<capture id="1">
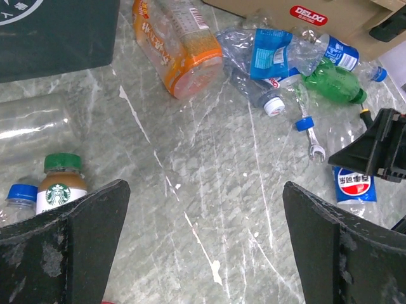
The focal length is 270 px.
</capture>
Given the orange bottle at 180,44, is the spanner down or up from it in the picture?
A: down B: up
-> A
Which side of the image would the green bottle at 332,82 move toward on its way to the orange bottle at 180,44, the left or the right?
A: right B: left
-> B
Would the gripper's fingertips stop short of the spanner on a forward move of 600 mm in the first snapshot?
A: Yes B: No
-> B
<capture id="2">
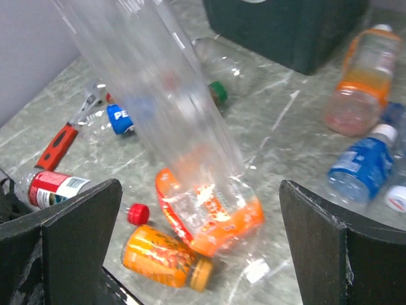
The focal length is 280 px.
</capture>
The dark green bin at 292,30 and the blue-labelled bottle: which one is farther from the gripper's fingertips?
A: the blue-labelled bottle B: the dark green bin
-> B
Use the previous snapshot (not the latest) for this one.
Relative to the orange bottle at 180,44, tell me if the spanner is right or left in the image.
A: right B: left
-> A
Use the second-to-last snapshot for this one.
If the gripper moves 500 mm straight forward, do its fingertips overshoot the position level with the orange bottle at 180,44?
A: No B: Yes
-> B
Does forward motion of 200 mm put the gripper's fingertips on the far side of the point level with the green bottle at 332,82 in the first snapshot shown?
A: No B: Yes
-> A
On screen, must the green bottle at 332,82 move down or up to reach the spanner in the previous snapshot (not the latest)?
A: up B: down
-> B
